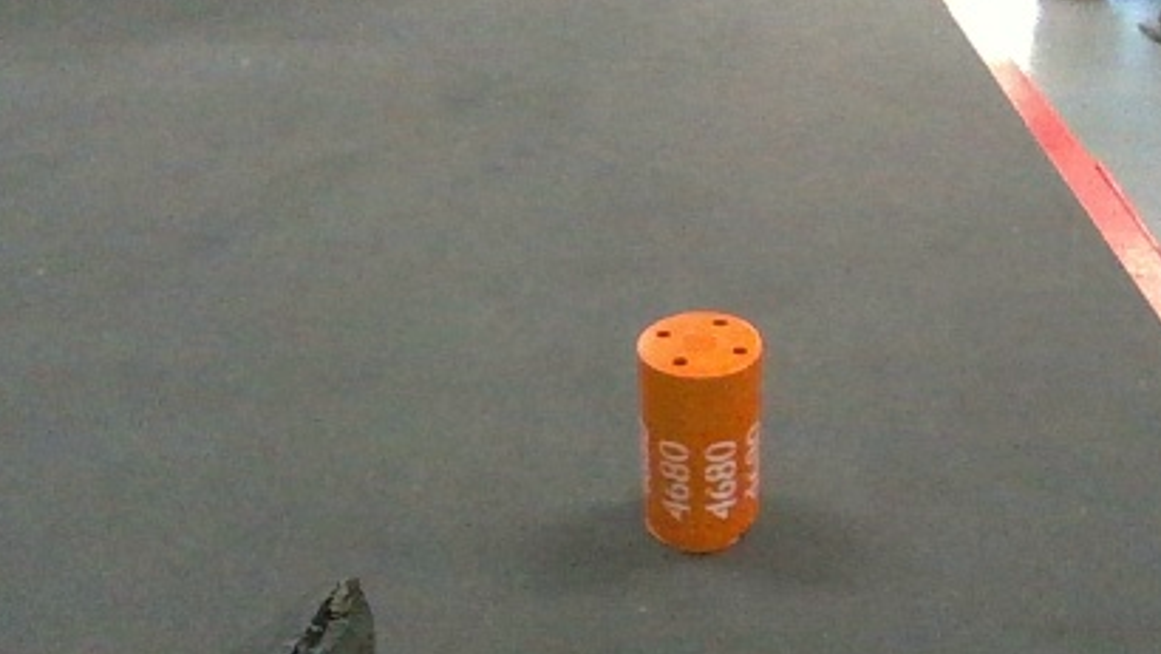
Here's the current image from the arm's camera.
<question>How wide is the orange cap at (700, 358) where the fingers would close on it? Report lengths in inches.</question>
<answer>About 1.6 in, judging by the image.</answer>
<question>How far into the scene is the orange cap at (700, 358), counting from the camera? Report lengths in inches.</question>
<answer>It's roughly 15.5 in from the lens.</answer>
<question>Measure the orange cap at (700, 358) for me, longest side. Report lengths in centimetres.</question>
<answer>About 8.8 cm, I think.</answer>
